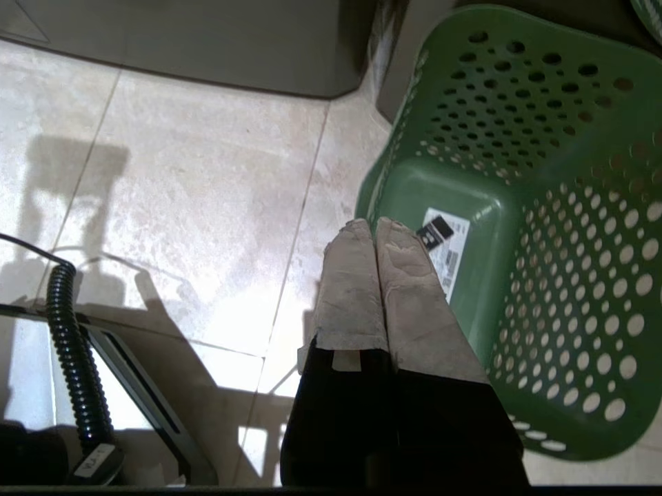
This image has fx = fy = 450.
The surface at x=217, y=84 has a depth from the camera of 70.6 cm.
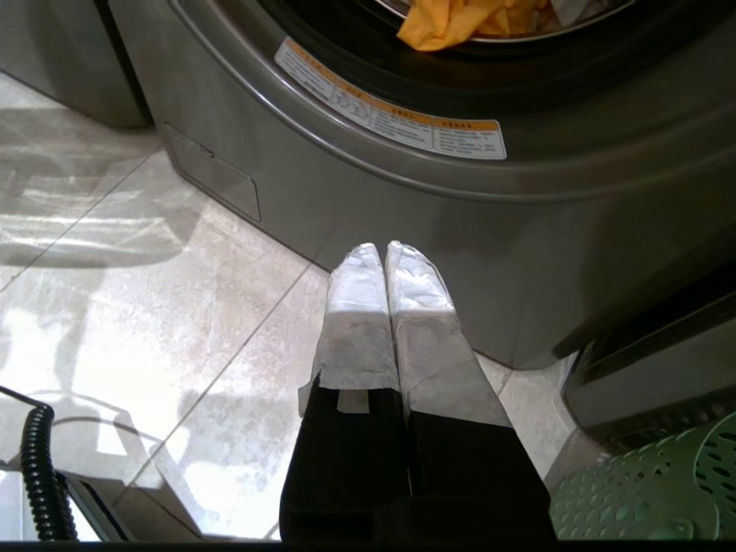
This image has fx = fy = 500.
The surface at x=90, y=170 has a depth from the camera of 78.7 cm.
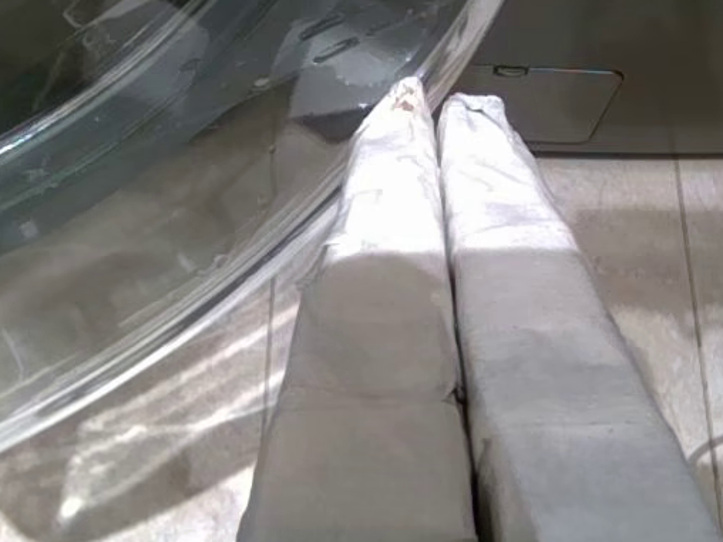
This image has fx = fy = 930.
The surface at x=722, y=172 has a depth from the camera of 78.8 cm.
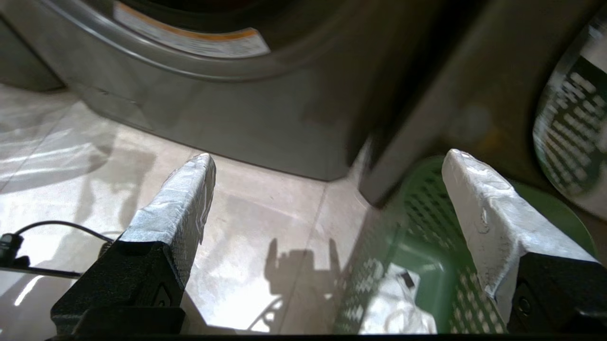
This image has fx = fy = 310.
The basket at pixel x=426, y=227 has a depth from the camera of 62.0 cm.
